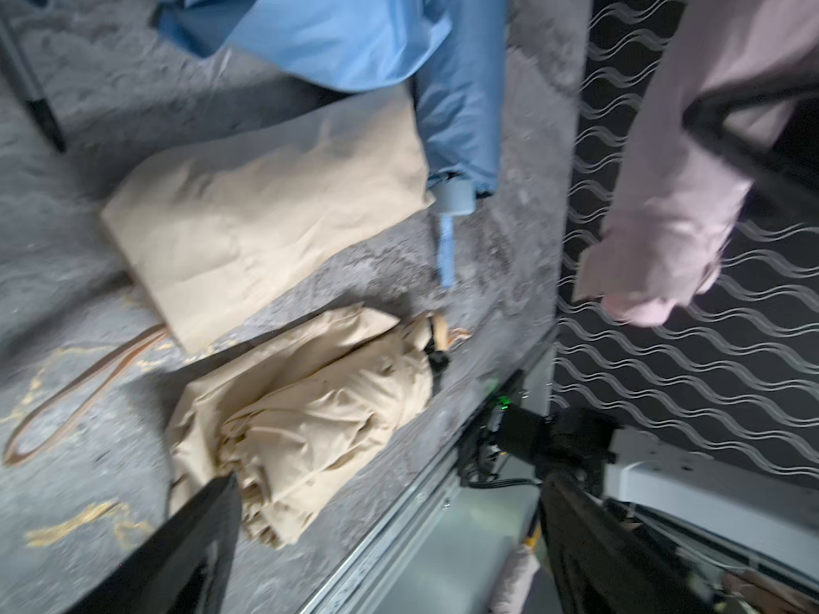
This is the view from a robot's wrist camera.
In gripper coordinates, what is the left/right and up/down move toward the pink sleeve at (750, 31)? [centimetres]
right by 14.8, up by 11.0
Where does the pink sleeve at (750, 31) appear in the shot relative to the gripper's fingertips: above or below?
above
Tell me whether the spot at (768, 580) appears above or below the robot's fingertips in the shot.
below
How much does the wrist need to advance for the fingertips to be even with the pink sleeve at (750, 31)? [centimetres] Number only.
11.7
